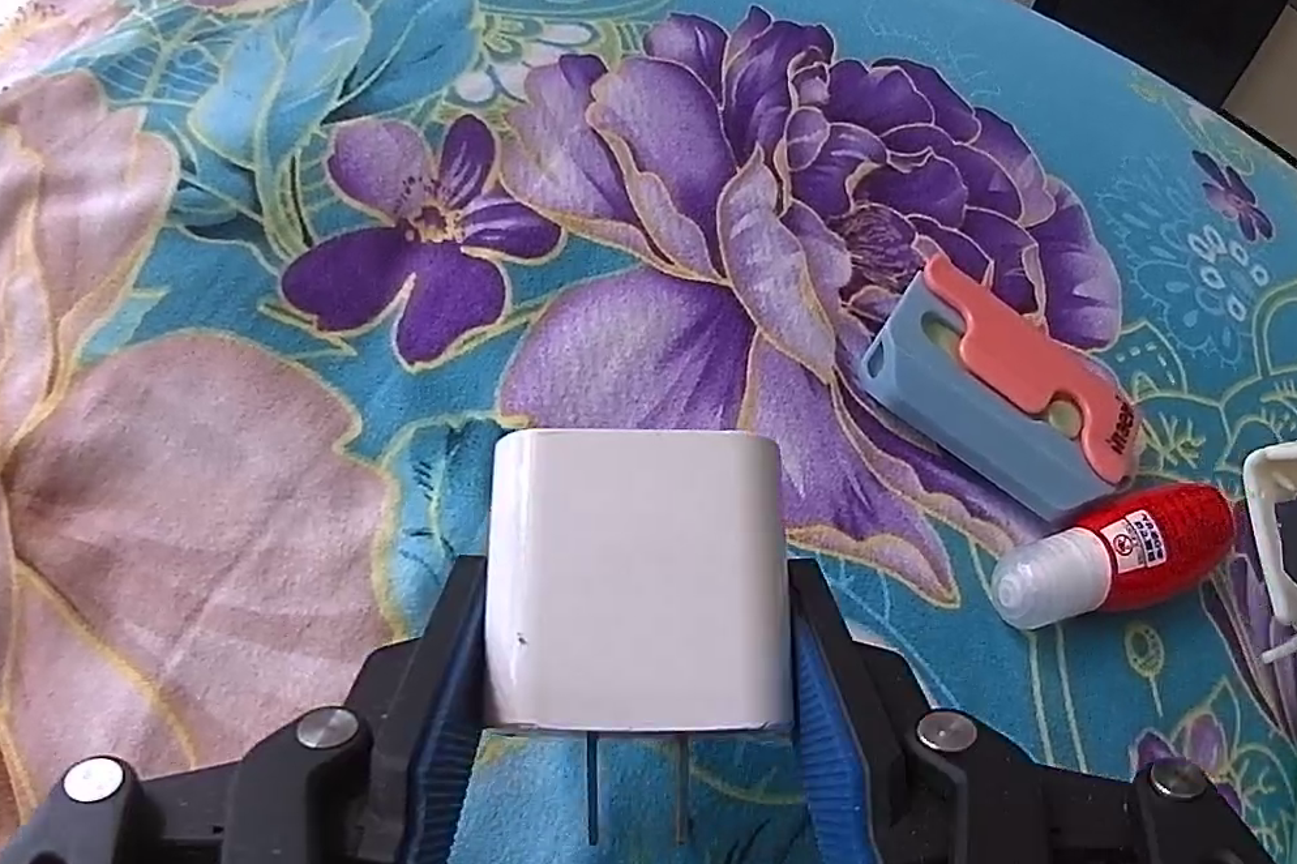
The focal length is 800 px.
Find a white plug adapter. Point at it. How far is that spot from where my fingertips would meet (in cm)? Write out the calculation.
Where the fingertips would meet: at (626, 575), depth ~ 13.1 cm
White plug adapter: at (637, 551), depth ~ 10.4 cm
Ahead = object depth - fingertip depth = 10.4 - 13.1 = -2.7 cm
Right of the fingertips ~ 0.2 cm
Down from the fingertips ~ -1.0 cm
Total distance = sqrt(ahead**2 + right**2 + down**2) = sqrt((-2.7)**2 + 0.2**2 + (-1.0)**2) = 2.9 cm
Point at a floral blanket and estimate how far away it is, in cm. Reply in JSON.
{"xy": [78, 427], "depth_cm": 14.1}
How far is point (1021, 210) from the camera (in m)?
0.234
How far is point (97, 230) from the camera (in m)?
0.168
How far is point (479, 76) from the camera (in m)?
0.224
